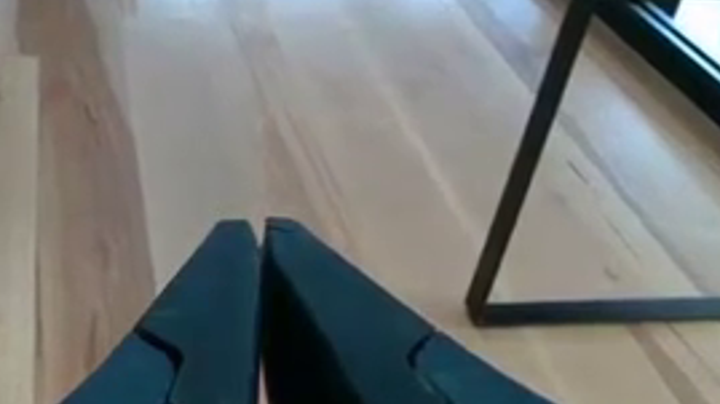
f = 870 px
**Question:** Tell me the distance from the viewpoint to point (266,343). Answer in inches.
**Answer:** 3.5 inches

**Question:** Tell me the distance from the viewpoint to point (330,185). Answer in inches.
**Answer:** 15.4 inches

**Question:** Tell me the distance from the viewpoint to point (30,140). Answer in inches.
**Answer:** 14.4 inches

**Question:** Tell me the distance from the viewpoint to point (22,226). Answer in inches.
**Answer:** 12.7 inches

